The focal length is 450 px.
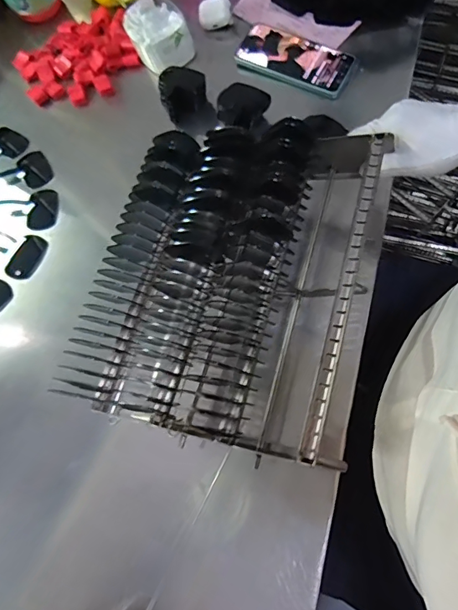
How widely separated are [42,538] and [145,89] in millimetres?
582

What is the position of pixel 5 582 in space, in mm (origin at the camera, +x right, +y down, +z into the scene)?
(-202, 268, 495)

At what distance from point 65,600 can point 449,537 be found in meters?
0.395

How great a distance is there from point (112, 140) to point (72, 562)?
51.5 centimetres

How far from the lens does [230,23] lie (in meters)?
0.674

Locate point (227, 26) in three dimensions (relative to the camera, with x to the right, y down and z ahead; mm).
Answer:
(10, -416, 671)

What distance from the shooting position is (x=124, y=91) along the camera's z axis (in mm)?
683

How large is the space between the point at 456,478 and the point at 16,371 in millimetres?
488

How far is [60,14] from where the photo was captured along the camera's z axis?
2.554ft

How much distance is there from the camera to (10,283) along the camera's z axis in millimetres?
609

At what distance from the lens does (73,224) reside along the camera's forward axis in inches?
24.54

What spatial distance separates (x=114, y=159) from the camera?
66.0 centimetres

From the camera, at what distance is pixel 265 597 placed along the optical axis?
0.436 metres

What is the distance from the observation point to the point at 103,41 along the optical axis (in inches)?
27.33

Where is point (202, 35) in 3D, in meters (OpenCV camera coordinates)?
(-0.026, -0.411, 0.694)

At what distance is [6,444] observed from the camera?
1.788ft
